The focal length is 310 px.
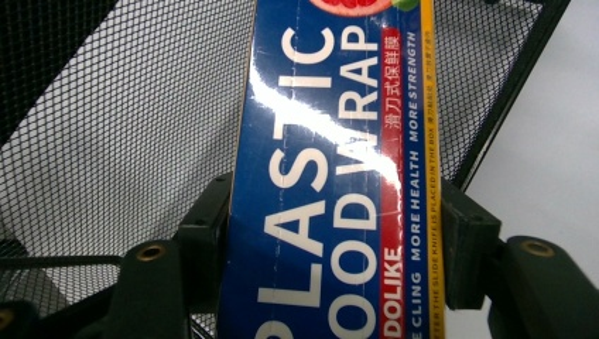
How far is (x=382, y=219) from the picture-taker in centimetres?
7.8

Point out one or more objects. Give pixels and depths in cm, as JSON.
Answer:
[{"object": "box", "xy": [332, 175], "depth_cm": 8.1}]

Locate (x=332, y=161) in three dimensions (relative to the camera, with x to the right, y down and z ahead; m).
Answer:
(0.009, -0.002, 0.082)

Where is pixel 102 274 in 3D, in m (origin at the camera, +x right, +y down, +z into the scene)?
(-0.155, 0.083, 0.240)

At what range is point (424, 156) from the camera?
0.08 metres

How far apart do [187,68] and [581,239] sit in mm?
302

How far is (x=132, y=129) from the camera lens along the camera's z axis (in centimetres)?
26.8

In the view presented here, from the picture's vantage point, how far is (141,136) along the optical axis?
0.26m

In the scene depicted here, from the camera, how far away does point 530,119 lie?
0.617 ft

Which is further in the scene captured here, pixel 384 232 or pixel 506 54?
pixel 506 54

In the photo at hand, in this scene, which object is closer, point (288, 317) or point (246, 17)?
point (288, 317)

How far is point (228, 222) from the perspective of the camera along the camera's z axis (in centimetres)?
8.1

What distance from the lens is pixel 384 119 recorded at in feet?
0.27

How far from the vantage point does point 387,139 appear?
0.268ft

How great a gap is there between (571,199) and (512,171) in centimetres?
3.2

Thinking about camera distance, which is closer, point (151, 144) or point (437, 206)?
point (437, 206)

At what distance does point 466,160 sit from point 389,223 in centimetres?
8.6

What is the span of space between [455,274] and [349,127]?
0.04 metres
